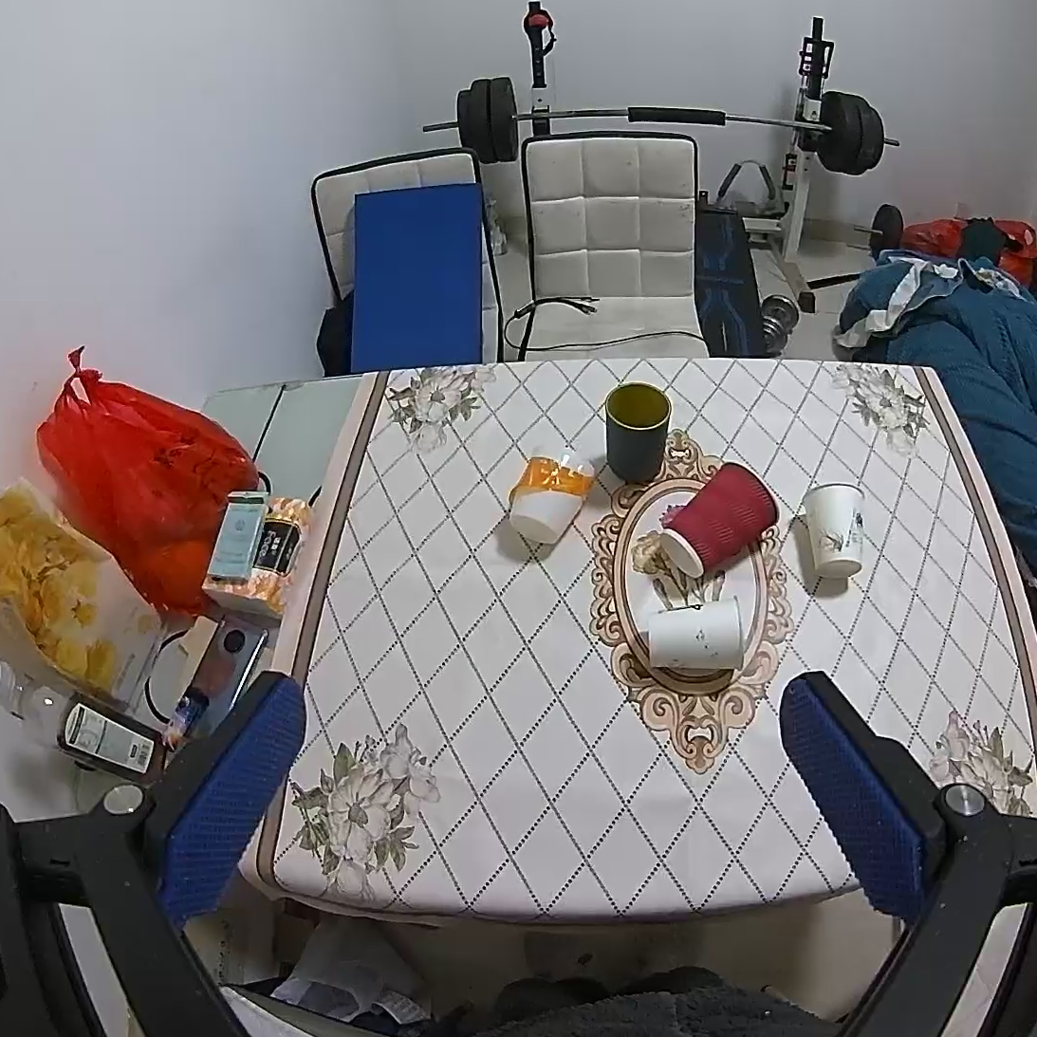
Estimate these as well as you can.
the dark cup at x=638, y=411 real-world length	11.6 cm
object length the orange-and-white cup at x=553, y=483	10.7 cm
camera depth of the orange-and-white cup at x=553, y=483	61.7 cm
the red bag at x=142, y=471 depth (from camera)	56.0 cm
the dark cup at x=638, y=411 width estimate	6.4 cm
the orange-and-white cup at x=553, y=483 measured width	7.1 cm
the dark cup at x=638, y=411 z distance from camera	64.3 cm
